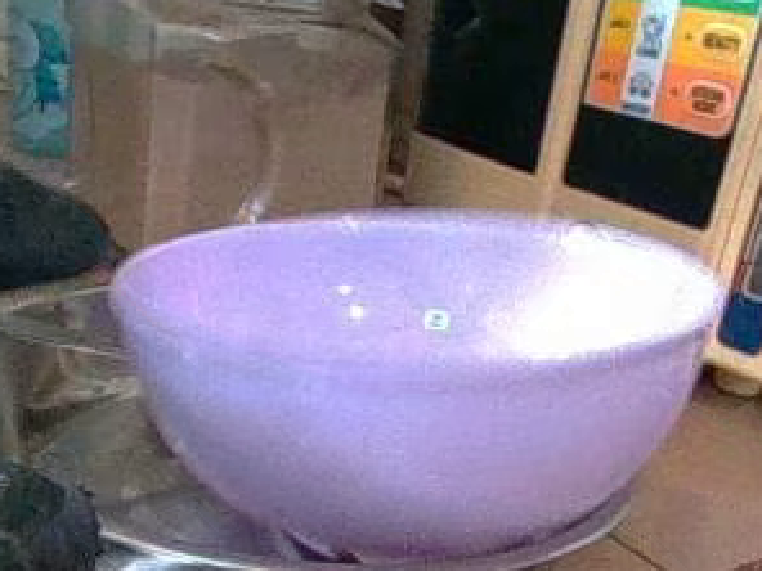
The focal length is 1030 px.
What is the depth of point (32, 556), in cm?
8.0
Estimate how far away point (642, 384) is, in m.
0.206
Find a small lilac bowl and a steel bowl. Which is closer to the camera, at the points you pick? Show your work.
Small lilac bowl: at (390, 384), depth: about 18.8 cm
Steel bowl: at (57, 410), depth: about 28.4 cm
Comparison: 18.8 < 28.4
Answer: small lilac bowl
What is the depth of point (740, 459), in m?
0.355
